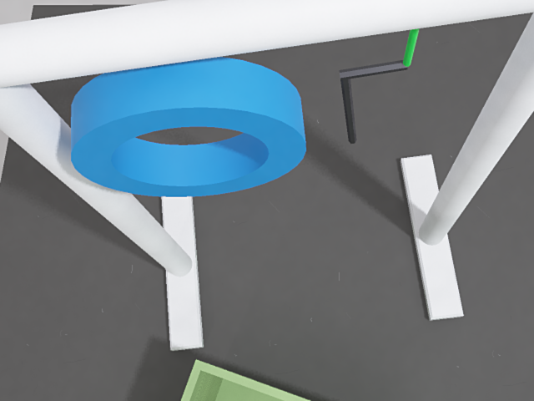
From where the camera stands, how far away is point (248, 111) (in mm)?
269

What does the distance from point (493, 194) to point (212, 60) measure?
1.450 ft

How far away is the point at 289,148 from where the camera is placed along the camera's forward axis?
0.31 meters

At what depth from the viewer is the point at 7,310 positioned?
2.105ft

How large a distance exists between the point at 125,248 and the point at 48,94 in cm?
20.1

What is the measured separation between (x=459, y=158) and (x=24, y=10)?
145.6 centimetres

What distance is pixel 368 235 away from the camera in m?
0.63

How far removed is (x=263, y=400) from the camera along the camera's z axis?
1.940 feet

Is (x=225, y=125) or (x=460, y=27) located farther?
(x=460, y=27)

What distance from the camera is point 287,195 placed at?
0.65 m

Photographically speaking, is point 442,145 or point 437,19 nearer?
point 437,19

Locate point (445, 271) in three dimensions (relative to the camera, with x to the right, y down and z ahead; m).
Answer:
(0.167, 0.066, 0.603)

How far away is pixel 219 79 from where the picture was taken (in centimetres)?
26.8

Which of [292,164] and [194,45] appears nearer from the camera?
[194,45]

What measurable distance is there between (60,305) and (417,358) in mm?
349

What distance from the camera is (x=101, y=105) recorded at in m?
0.27

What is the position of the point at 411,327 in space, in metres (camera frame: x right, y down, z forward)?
(0.135, 0.118, 0.602)
